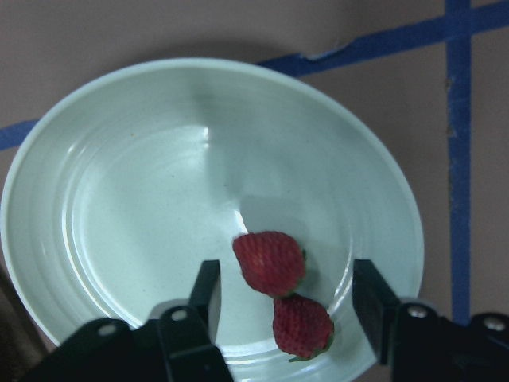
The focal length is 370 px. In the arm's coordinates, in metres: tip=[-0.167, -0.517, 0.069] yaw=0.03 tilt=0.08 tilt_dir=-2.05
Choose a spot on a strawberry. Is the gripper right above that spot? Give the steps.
Strawberry: at (271, 259)
Spot straight below the gripper: (286, 241)
Error right in the picture: about -0.008 m
Error up in the picture: about -0.007 m
Picture right, in the arm's axes = (cos(yaw), sin(yaw)) = (cos(0.03), sin(0.03)) = (1.000, 0.030)
Picture up, in the arm's axes = (-sin(yaw), cos(yaw)) = (-0.030, 1.000)
Move = error right * picture right + error up * picture up = -0.008 * (1.000, 0.030) + (-0.007) * (-0.030, 1.000) = (-0.008, -0.007) m
Target = tip + move = (-0.167, -0.517) + (-0.008, -0.007) = (-0.175, -0.524) m
Length of the move = sqrt((-0.008)^2 + (-0.007)^2) = 0.011 m
Lined up (within 0.02 m)? 0.011 < 0.02, so yes
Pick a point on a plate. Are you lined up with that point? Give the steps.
Plate: at (169, 158)
Spot straight below the gripper: (286, 241)
Error right in the picture: about -0.063 m
Error up in the picture: about 0.044 m
Picture right, in the arm's axes = (cos(yaw), sin(yaw)) = (cos(0.03), sin(0.03)) = (1.000, 0.030)
Picture up, in the arm's axes = (-sin(yaw), cos(yaw)) = (-0.030, 1.000)
Move = error right * picture right + error up * picture up = -0.063 * (1.000, 0.030) + 0.044 * (-0.030, 1.000) = (-0.064, 0.042) m
Target = tip + move = (-0.167, -0.517) + (-0.064, 0.042) = (-0.231, -0.475) m
Length of the move = sqrt((-0.064)^2 + 0.042^2) = 0.077 m
Lined up (within 0.02 m)? 0.077 >= 0.02, so no
